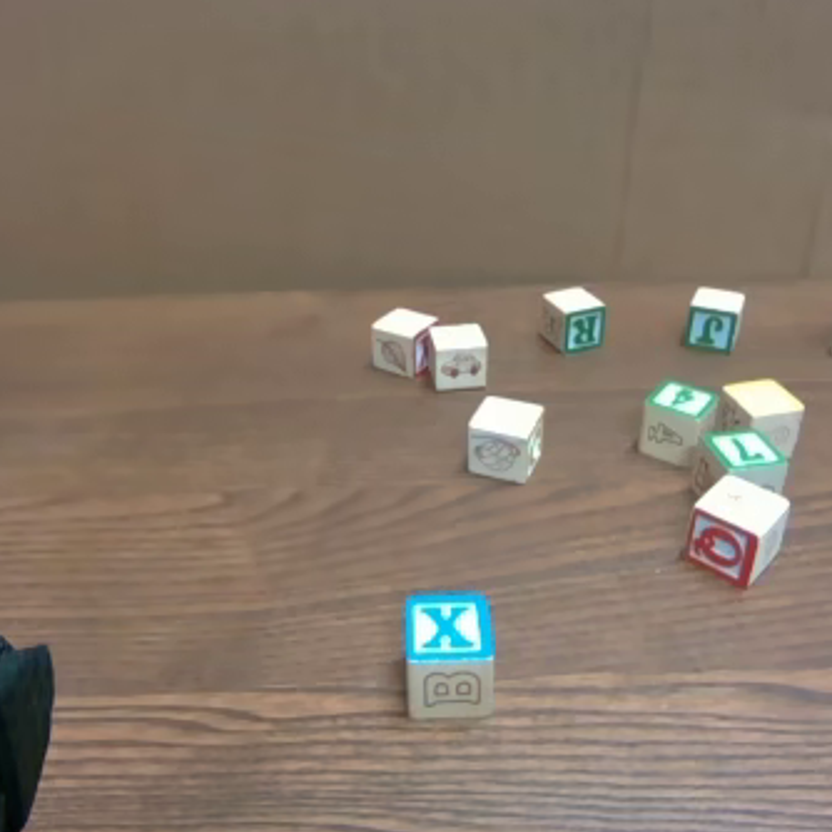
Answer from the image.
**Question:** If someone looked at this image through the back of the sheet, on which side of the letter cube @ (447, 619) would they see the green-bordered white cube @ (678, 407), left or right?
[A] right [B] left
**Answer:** B

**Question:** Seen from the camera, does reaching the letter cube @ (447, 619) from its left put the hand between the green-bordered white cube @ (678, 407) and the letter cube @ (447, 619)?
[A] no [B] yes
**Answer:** A

